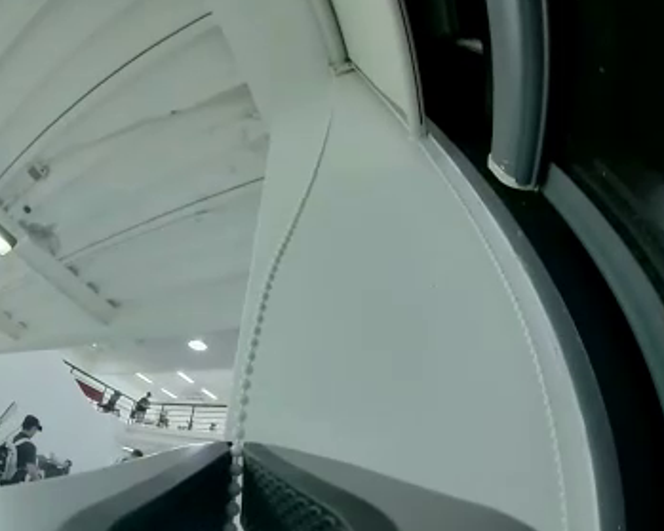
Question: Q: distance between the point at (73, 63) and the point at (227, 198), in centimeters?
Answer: Approximately 92.6 centimeters.

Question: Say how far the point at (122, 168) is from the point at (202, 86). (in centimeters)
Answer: Approximately 58.1 centimeters.

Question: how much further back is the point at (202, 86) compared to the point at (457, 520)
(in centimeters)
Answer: It's 91.4 centimeters deeper.

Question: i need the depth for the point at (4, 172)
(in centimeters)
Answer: Looks like 93.7 centimeters.

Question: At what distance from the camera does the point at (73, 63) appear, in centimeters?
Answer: That's 75.3 centimeters.

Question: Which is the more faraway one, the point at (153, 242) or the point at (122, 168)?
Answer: The point at (153, 242) is more distant.

